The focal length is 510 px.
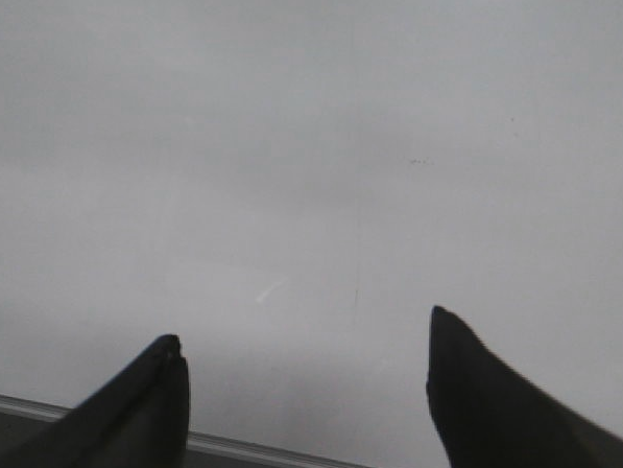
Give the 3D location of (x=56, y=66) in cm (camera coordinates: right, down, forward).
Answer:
(-14.6, -9.6, 29.3)

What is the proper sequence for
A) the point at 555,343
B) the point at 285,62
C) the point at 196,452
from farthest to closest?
the point at 196,452 > the point at 555,343 > the point at 285,62

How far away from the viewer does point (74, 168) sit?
1.051ft

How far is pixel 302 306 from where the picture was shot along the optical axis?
34.6cm

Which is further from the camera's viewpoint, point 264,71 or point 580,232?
point 580,232

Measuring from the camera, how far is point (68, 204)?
1.088ft

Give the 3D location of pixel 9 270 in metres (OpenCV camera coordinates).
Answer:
(-0.211, 0.025, 0.359)

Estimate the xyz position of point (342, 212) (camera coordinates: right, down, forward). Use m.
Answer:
(0.019, -0.013, 0.313)

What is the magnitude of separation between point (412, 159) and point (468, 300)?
0.330ft

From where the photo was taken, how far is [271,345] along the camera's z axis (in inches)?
14.26

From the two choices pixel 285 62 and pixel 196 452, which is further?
pixel 196 452

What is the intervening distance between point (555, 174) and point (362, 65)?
0.404 feet

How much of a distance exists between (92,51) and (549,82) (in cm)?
24.7

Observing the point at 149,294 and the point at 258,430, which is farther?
the point at 258,430

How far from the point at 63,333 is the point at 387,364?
23.7 centimetres

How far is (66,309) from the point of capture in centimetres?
36.9

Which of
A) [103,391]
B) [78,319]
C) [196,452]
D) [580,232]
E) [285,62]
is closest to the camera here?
[103,391]

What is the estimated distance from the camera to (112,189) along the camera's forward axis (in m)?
0.324

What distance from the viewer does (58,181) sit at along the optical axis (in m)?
0.325

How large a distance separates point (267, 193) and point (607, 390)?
10.16 inches

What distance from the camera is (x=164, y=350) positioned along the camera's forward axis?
10.2cm

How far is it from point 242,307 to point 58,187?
5.57 inches

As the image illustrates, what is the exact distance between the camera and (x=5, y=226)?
0.344 meters
